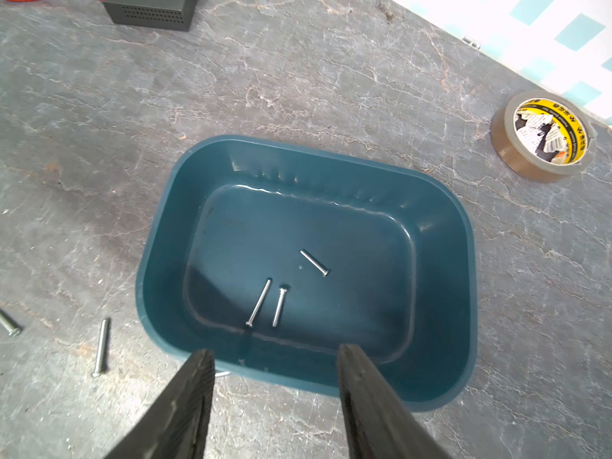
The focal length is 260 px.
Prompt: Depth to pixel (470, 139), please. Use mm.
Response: 329 mm.

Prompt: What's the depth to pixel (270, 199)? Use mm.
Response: 271 mm.

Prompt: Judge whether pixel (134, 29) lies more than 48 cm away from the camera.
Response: No.

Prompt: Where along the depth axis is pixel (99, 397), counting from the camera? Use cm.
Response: 20.5 cm.

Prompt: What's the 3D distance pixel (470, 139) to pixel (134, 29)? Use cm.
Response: 44.4 cm.

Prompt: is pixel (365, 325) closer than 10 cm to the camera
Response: No.

